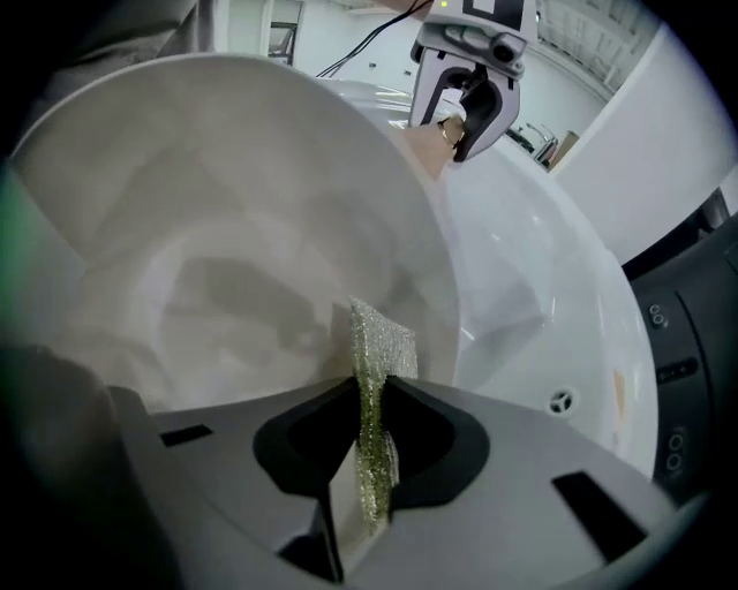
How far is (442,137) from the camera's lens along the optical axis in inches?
4.98

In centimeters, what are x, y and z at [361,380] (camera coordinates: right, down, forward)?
(-0.6, 5.3, 9.7)

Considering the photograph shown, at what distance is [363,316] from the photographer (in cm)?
11.1

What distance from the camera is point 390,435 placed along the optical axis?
0.087 meters

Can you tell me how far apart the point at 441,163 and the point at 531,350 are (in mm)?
203

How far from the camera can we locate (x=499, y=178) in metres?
0.202

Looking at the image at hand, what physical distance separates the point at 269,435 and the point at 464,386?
174 millimetres

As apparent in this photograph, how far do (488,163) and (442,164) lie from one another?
0.148 m

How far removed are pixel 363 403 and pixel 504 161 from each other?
0.352m

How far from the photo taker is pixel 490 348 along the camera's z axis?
168 millimetres

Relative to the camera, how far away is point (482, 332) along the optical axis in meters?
0.184

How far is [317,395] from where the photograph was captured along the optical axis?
0.250 feet

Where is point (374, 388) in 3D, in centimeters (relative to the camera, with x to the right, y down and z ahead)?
(0.1, 5.7, 9.5)

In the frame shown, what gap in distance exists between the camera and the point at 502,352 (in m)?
0.157

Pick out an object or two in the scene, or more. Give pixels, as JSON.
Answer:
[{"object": "thin glittery yellow-green scrubber", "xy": [381, 334]}]
